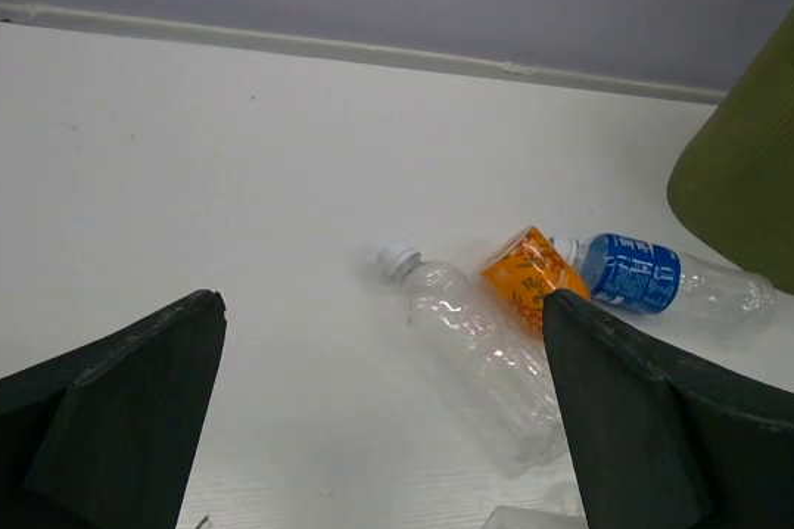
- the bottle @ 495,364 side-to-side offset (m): right 0.074
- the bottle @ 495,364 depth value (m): 0.438
